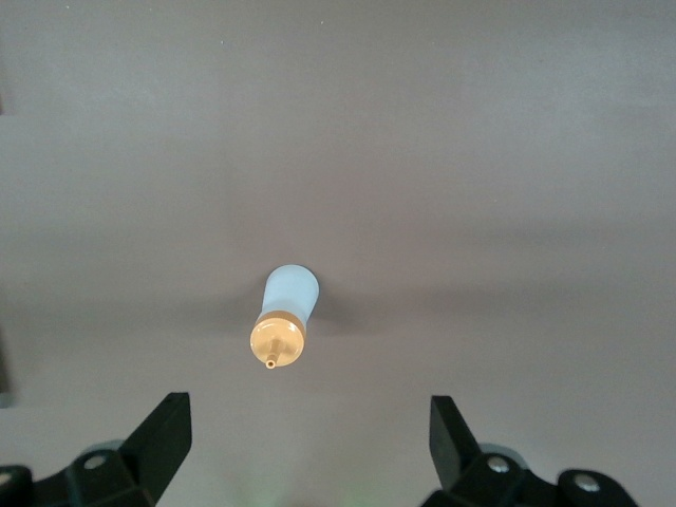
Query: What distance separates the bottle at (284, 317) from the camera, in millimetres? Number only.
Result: 402
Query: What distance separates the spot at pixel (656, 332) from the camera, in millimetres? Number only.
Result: 573
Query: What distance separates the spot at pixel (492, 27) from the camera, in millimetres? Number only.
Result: 471
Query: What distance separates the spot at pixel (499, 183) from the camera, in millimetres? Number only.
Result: 518
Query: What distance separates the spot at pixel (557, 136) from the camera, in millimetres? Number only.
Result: 503
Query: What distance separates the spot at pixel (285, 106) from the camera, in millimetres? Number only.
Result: 491
